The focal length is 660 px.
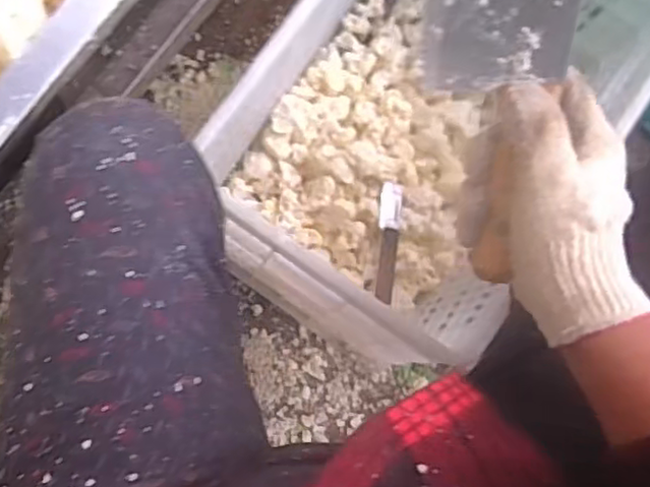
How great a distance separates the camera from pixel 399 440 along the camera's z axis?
0.39m

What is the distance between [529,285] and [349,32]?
2.143 feet

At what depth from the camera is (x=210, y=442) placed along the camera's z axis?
41.1cm

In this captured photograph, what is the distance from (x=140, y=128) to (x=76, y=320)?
13.1cm

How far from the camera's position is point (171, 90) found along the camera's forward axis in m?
0.94

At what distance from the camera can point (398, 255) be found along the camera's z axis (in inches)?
36.34

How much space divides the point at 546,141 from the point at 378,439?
0.19m

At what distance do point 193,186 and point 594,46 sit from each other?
2.214ft

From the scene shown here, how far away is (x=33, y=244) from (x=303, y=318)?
53.8 cm

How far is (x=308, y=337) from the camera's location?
908mm

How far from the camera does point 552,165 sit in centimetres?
40.2

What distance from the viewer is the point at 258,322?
90.1 centimetres

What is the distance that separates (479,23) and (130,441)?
0.34 metres

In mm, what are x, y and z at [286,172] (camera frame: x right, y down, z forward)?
(-61, -89, 902)

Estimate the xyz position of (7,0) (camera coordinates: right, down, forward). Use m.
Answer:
(-0.244, -0.184, 0.492)

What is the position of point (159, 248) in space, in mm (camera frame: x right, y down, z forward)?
(-109, 4, 416)

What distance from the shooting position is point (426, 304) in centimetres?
89.5

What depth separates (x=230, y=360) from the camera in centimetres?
45.1
